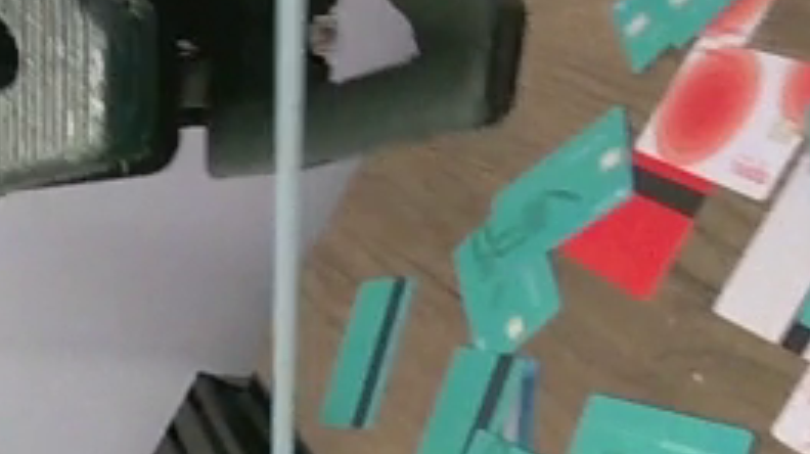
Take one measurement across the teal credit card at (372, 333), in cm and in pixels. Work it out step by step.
Physical size ≈ 8.6 cm
Edge pixels: (342, 426), (391, 278)
Apparent size = √((391 - 342)² + (426 - 278)²) = 156 px
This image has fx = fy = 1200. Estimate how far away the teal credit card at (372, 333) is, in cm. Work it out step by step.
Distance from the camera = focal length × physical size / apparent size = 1200 × 8.6 / 156 = 66.2 cm
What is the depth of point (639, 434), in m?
0.452
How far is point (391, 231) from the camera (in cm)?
68.0
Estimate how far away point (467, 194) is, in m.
0.624
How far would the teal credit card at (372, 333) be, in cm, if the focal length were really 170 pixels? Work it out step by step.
Distance from the camera = focal length × physical size / apparent size = 170 × 8.6 / 156 = 9.4 cm
